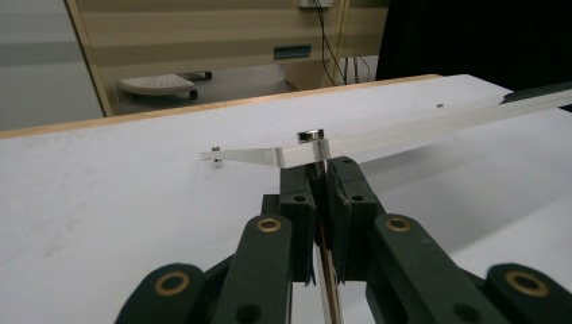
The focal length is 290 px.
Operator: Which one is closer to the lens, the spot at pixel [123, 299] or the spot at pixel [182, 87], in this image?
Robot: the spot at pixel [123, 299]
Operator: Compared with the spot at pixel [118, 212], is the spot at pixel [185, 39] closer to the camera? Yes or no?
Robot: no
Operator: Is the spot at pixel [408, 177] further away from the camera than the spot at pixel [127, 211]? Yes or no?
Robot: yes
